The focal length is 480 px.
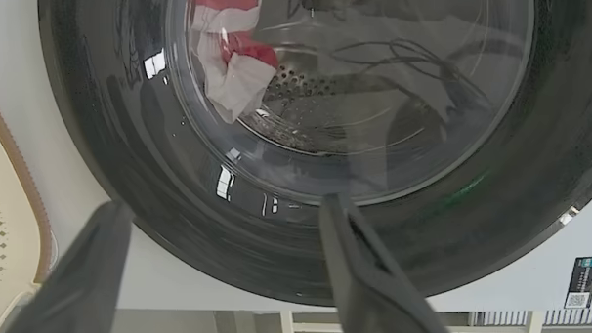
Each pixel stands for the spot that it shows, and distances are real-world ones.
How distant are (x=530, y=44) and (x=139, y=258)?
403 mm

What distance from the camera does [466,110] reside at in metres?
0.395

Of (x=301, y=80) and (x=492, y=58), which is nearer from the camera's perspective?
(x=492, y=58)

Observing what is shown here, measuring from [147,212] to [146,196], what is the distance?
0.049 ft

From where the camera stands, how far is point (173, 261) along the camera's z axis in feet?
1.610

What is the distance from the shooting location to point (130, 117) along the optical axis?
370 mm

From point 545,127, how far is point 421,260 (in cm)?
14.2

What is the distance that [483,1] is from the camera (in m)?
0.365

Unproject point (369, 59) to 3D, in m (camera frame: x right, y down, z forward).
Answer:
(0.066, -0.097, 0.436)

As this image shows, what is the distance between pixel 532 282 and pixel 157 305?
372mm

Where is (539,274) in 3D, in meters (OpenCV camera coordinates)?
(0.215, 0.096, 0.458)

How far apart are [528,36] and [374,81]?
128 millimetres

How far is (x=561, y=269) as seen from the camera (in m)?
0.455

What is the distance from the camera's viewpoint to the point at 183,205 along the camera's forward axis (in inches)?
15.89

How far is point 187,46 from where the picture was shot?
415mm

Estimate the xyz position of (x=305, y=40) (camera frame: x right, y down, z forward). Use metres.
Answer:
(0.008, -0.122, 0.459)

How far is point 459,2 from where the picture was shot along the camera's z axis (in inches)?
14.74

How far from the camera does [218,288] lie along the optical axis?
1.651 feet

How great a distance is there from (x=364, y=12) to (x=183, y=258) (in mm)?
272
